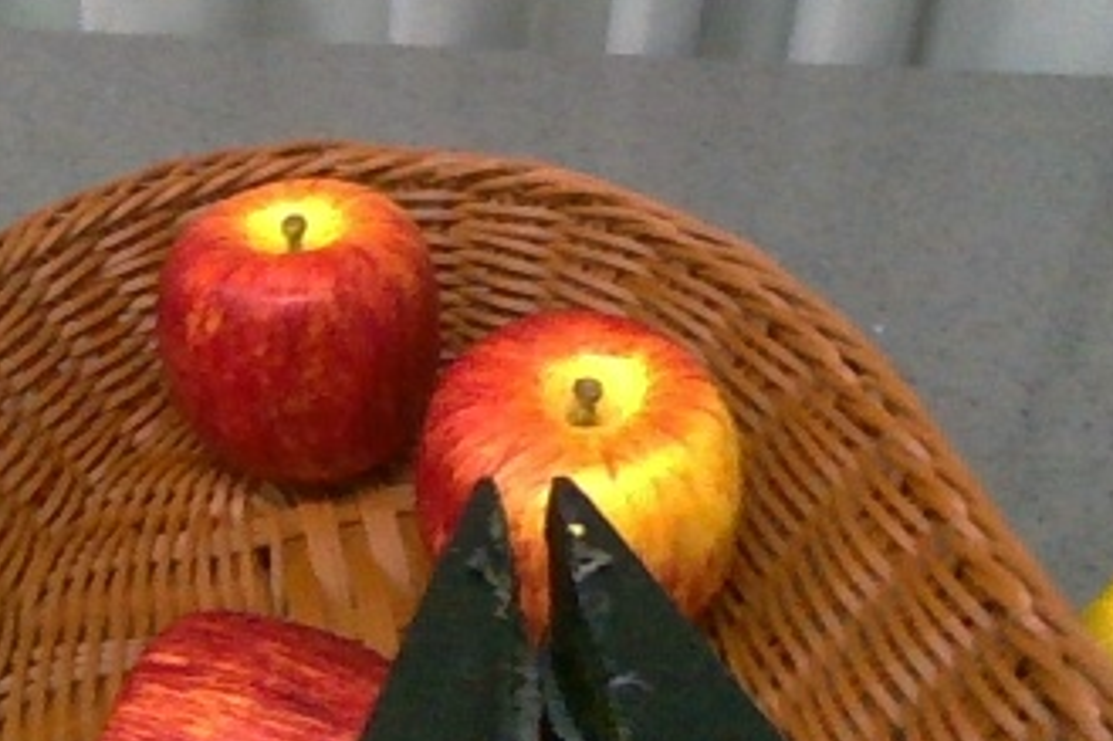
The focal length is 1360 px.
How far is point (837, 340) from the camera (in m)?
0.317
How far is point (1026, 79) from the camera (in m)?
0.610
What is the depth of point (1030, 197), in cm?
51.2
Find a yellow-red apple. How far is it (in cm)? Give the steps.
Location: (597, 397)
Edge pixels: (418, 484), (737, 449)
Size in pixels = √((737 - 418)² + (484 - 449)²) = 321 px
Physical size ≈ 6.6 cm
Depth = focal length × physical size / size in pixels = 1360 × 6.6 / 321 = 28.0 cm
